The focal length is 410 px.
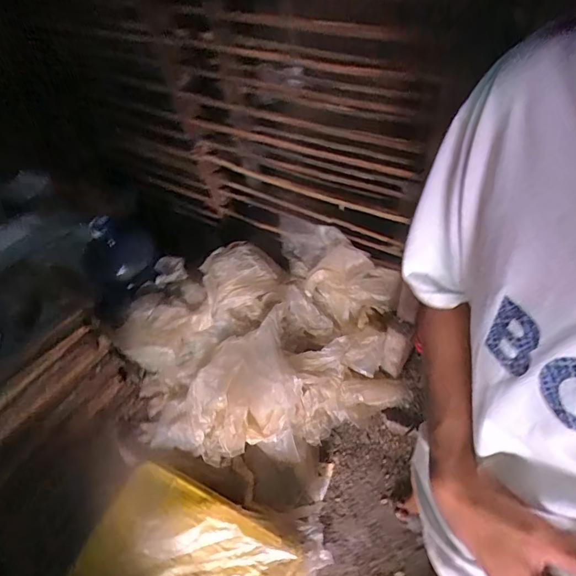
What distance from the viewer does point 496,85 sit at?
10.18 inches

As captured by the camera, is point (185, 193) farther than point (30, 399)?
Yes

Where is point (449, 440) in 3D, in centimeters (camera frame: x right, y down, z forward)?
(14.6, 13.8, 37.0)

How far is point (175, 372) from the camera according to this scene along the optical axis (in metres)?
1.499

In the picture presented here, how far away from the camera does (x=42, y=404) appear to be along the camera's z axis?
1.174 m

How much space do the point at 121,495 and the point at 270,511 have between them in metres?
0.484

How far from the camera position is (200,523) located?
120.0 cm

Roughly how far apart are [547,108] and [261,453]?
1366 millimetres

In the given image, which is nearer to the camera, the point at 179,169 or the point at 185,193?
the point at 179,169

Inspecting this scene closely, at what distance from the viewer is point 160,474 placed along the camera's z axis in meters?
1.338

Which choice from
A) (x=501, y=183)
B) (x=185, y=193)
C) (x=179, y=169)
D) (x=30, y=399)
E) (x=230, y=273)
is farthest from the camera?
(x=185, y=193)

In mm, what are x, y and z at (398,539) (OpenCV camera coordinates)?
(339, 771, 1255)

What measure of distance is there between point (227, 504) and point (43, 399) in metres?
0.624

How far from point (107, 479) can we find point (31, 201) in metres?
1.352

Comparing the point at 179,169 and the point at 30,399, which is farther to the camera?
the point at 179,169

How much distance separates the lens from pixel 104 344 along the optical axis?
1.248m

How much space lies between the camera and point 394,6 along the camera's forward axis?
3.756 ft

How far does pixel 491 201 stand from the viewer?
27.7cm

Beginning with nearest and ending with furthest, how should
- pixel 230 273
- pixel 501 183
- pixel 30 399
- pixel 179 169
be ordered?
pixel 501 183, pixel 30 399, pixel 230 273, pixel 179 169

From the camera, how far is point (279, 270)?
1.466 m

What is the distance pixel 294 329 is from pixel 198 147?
0.744m

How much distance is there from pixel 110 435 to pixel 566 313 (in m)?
1.439

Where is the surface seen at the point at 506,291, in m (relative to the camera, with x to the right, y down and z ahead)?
(0.148, 0.002, 0.277)
